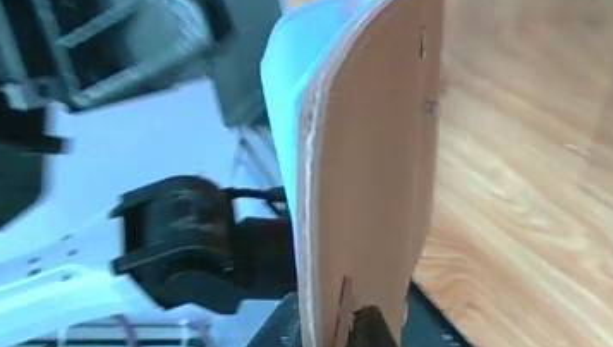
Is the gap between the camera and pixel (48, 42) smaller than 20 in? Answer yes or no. Yes.
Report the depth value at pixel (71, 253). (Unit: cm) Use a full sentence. From the viewpoint of this photo, pixel (71, 253) is 51.7 cm away.
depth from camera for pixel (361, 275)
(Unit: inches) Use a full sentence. Along the camera's viewing axis, pixel (361, 275) is 5.2 in out.
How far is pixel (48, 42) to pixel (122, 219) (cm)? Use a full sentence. The distance of pixel (48, 42) from pixel (122, 219) is about 23.8 cm.
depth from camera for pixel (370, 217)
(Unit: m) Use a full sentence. Pixel (370, 217) is at a depth of 0.133 m.
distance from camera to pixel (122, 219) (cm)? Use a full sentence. The distance from the camera to pixel (122, 219) is 52.0 cm.
